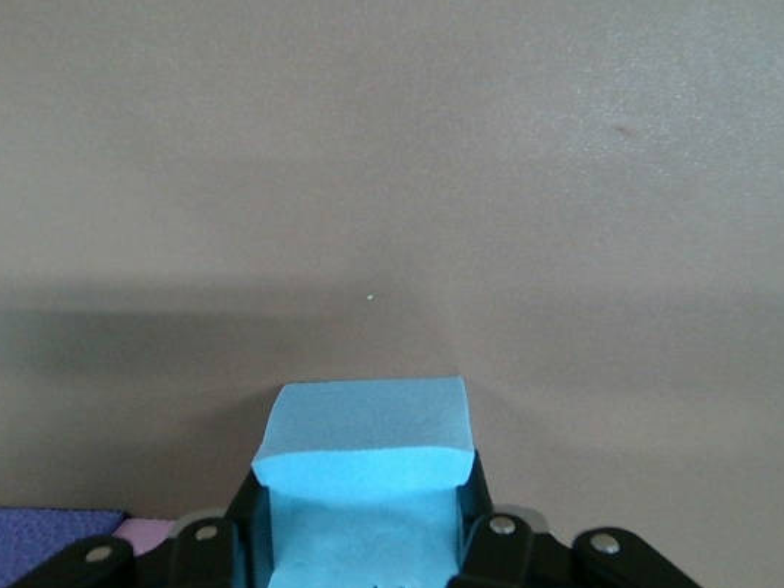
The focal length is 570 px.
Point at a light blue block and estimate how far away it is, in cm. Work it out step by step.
Location: (364, 462)
Edge pixels: (272, 505), (455, 498)
Apparent span = √((455 - 272)² + (505 - 498)²) = 183 px
Physical span ≈ 4.2 cm
Distance = focal length × physical span / apparent span = 570 × 4.2 / 183 = 13.1 cm
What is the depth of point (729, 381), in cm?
18.9
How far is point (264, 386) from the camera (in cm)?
19.2
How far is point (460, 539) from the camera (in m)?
0.13
